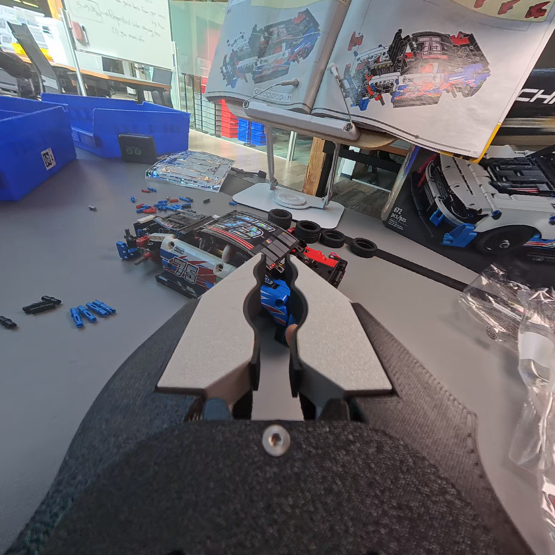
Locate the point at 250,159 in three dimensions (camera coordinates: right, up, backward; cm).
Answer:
(-42.8, 186.7, -369.1)

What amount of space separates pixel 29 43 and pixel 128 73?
82.8cm

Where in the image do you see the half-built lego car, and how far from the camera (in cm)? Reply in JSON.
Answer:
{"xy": [228, 252], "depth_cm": 22.9}

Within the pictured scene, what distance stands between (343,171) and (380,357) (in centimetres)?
409.3

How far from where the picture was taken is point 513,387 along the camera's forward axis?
0.223m

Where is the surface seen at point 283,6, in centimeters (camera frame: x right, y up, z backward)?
(0.9, 43.6, -37.5)

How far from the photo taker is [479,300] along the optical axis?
308 millimetres

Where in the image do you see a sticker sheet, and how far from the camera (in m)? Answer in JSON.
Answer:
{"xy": [189, 169], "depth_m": 0.543}

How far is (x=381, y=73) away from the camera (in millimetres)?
325

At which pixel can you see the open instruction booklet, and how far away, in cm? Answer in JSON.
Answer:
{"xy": [390, 60], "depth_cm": 31.9}

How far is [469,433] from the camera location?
0.561 feet

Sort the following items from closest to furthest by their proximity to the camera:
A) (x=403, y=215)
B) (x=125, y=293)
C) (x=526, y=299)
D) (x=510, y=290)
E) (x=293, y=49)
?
(x=125, y=293) → (x=526, y=299) → (x=510, y=290) → (x=293, y=49) → (x=403, y=215)

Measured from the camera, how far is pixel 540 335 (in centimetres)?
24.3

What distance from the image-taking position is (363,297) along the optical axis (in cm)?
29.9

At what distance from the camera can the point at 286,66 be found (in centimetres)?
37.9

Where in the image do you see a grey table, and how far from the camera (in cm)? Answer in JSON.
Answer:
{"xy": [60, 255], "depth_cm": 27.6}

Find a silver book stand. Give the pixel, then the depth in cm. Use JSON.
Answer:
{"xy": [300, 120], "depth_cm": 37.5}

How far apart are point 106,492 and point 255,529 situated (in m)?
0.028

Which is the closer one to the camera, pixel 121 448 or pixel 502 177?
pixel 121 448

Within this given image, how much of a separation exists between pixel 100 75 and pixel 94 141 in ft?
9.732

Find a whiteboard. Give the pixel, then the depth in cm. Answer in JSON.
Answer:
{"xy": [120, 27], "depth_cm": 216.2}

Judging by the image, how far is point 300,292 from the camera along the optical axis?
3.96 inches

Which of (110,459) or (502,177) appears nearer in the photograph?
(110,459)
